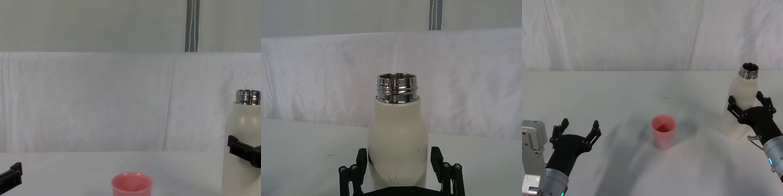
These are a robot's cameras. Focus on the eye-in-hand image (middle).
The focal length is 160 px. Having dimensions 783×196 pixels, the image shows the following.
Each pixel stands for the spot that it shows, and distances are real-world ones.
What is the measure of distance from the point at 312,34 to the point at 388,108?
889 millimetres

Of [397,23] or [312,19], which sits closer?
[397,23]

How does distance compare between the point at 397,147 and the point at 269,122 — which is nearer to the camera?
the point at 397,147

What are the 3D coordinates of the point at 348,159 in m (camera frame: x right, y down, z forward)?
(-0.110, 0.143, 0.389)

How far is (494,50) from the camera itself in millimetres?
462

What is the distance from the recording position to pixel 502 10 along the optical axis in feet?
2.052

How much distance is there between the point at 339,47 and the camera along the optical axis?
562mm

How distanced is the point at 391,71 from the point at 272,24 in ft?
2.616

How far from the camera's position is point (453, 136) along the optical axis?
48.2 cm

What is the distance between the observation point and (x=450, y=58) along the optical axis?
1.619 ft

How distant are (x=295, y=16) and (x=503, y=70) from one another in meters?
0.973

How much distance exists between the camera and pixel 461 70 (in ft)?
1.631

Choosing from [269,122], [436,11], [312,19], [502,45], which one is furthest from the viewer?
[312,19]

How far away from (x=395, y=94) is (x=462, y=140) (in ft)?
1.304

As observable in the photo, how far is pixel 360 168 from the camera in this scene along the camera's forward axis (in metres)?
0.151

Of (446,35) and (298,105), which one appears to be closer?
(446,35)

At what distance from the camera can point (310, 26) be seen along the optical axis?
82.8cm

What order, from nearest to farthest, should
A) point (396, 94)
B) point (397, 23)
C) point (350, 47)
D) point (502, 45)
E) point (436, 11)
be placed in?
point (396, 94)
point (502, 45)
point (350, 47)
point (436, 11)
point (397, 23)

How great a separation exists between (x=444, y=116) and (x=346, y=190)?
473 mm

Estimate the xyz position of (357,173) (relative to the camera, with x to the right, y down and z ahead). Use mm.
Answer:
(-33, 67, 145)

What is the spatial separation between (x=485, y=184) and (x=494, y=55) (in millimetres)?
353

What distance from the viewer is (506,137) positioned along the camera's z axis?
0.529 metres

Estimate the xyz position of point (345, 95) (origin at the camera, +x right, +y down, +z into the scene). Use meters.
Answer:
(-0.183, -0.018, 0.613)
